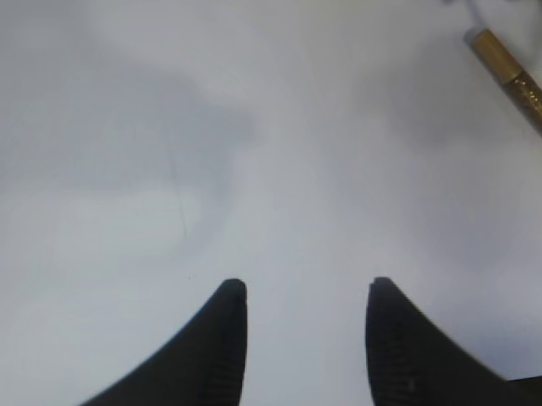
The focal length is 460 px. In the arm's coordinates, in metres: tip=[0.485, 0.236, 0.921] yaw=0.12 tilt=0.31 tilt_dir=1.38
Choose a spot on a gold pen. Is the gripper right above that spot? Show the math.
Gold pen: at (509, 74)
Where the gripper would land: (278, 225)
Error right in the image ≈ 0.126 m
Error up in the image ≈ 0.087 m
Image right, in the arm's axes = (cos(yaw), sin(yaw)) = (cos(0.12), sin(0.12)) = (0.993, 0.120)
Image up, in the arm's axes = (-sin(yaw), cos(yaw)) = (-0.120, 0.993)
Move = error right × image right + error up × image up = 0.126 × (0.993, 0.120) + 0.087 × (-0.120, 0.993) = (0.115, 0.102) m
Target = tip + move = (0.485, 0.236) + (0.115, 0.102) = (0.600, 0.338) m
Distance to move = √(0.115² + 0.102²) = 0.154 m
Lined up (within 0.02 m)? 0.154 ≥ 0.02, so no
